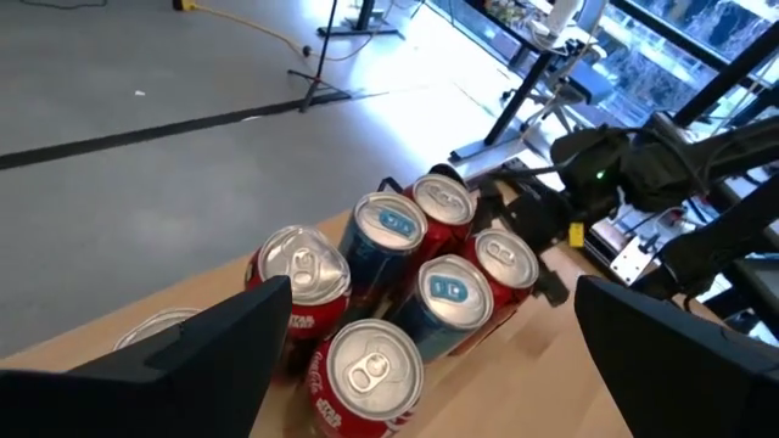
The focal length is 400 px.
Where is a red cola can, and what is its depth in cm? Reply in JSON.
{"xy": [296, 254], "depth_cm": 23.1}
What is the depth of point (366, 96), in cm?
247.2
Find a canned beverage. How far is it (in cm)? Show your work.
Position in the image: (385, 231)
Endpoints: (342, 238), (402, 273)
Size in pixels = √((402 - 342)² + (273 - 238)²) = 69 px
Actual size ≈ 4.8 cm
Distance from the camera = focal length · actual size / size in pixels = 400 · 4.8 / 69 = 27.8 cm
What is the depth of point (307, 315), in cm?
22.3
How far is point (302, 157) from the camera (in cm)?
191.1
